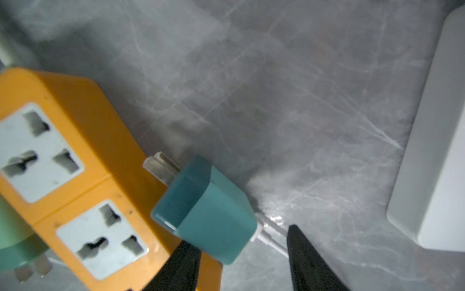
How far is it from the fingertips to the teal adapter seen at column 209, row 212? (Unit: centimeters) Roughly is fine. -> The teal adapter seen at column 209, row 212 lies roughly 3 centimeters from the fingertips.
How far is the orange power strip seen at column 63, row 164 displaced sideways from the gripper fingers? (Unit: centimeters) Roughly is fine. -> For the fingers to line up with the orange power strip seen at column 63, row 164, the hand should shift 8 centimeters to the left.
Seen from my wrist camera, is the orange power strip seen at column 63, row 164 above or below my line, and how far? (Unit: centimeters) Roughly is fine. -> From the hand camera's perspective, the orange power strip seen at column 63, row 164 is offset from the gripper centerline by 4 centimeters up.
